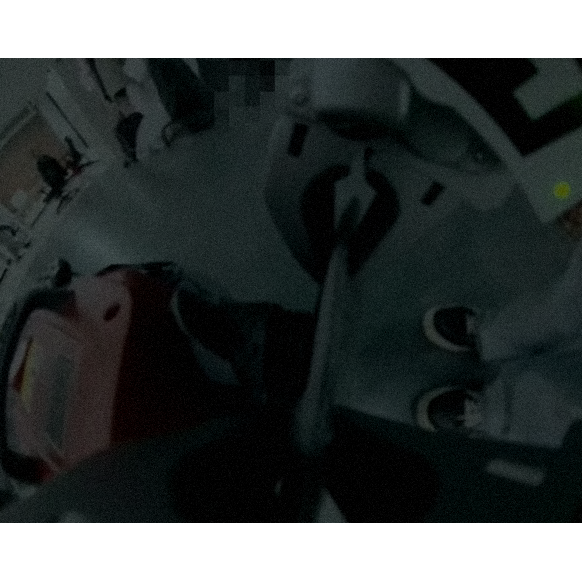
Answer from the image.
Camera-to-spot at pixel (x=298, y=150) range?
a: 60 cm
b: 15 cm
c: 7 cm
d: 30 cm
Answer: c
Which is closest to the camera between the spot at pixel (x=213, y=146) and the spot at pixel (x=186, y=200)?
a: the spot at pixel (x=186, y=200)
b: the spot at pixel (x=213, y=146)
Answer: a
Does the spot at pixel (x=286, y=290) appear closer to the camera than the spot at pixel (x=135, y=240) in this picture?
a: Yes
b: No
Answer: a
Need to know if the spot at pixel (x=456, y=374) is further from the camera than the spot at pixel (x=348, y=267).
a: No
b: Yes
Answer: b
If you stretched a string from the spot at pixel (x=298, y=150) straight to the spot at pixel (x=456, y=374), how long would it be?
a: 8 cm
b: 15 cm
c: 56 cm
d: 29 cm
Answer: c
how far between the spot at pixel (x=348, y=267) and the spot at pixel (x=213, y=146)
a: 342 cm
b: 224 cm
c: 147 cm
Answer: c
